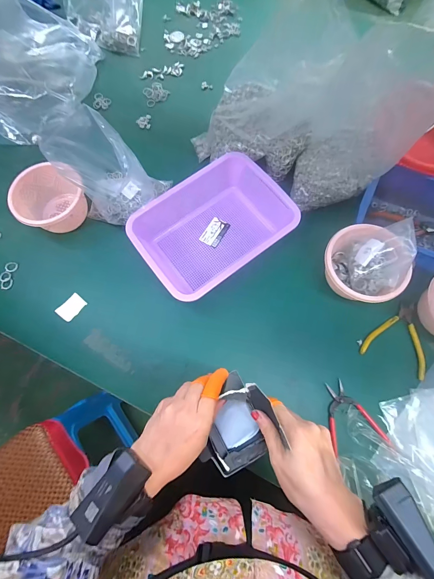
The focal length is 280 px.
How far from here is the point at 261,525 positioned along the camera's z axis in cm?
32.0

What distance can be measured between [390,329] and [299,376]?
20.4cm

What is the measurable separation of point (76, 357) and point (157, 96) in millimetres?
698

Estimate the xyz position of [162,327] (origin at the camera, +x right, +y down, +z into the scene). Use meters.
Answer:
(-0.118, 0.081, 0.603)

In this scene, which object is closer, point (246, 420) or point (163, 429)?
point (163, 429)

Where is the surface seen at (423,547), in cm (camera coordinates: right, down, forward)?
(16.7, 20.8, 22.7)

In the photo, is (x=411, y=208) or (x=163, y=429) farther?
(x=411, y=208)

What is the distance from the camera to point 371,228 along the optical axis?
0.543 meters

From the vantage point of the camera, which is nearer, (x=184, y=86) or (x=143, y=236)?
(x=143, y=236)

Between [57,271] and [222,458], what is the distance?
503mm

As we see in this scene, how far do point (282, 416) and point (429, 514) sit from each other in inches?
15.10

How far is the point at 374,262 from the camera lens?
0.527 meters

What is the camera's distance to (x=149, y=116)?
742 mm

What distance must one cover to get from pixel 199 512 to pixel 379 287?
1.512 ft

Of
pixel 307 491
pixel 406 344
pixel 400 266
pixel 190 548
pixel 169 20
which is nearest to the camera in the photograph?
pixel 307 491

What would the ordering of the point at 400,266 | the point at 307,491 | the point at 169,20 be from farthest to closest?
the point at 169,20, the point at 400,266, the point at 307,491

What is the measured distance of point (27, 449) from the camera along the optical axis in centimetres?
72.6

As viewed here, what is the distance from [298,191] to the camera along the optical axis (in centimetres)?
62.2

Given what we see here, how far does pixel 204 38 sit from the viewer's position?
81.6 cm

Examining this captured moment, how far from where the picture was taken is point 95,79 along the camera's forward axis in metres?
0.765

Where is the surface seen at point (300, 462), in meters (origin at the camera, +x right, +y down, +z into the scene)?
(0.084, 0.173, 0.280)

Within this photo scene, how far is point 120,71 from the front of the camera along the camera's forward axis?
77.8 centimetres

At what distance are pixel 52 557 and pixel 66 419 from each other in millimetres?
695
